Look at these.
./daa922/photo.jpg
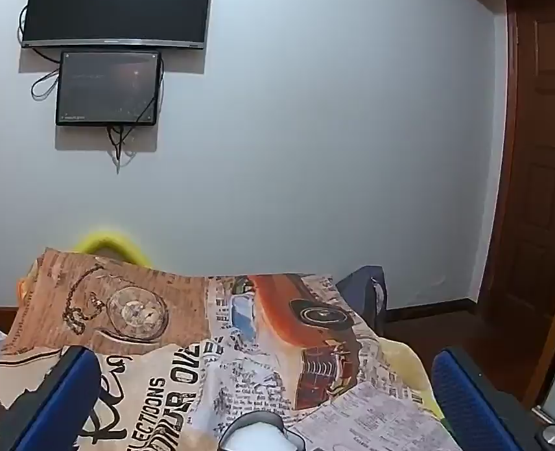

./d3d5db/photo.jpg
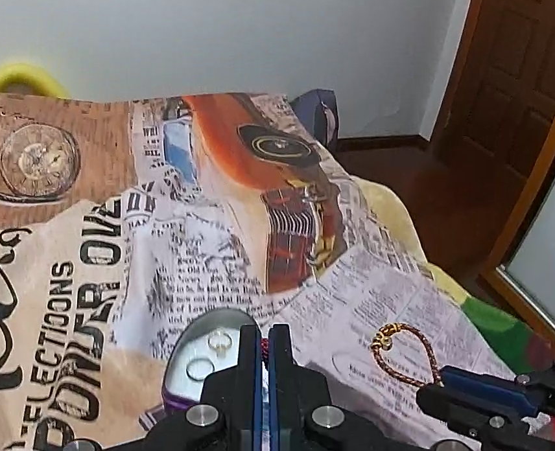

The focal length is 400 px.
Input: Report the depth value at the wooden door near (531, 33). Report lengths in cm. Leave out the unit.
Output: 145
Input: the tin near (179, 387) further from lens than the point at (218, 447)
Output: yes
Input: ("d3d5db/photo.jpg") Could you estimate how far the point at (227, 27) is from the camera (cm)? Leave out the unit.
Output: 136
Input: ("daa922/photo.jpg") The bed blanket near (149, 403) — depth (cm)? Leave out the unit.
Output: 49
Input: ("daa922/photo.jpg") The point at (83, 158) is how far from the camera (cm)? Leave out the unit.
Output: 142
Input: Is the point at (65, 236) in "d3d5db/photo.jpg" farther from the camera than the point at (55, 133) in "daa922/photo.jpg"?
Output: no
